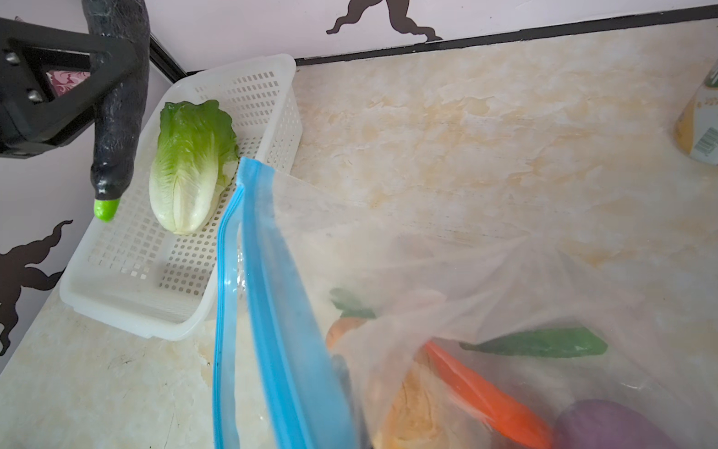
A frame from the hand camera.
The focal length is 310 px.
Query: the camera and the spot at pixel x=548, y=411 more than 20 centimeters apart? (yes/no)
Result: Yes.
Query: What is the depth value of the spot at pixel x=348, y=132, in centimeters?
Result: 44.4 centimeters.
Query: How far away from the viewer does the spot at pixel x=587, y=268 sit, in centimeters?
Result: 29.1 centimeters.
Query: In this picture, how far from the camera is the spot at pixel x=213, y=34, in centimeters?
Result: 59.5 centimeters.
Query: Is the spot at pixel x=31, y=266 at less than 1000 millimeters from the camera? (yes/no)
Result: Yes.
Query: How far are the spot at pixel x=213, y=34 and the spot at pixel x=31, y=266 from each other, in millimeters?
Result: 570 millimeters.
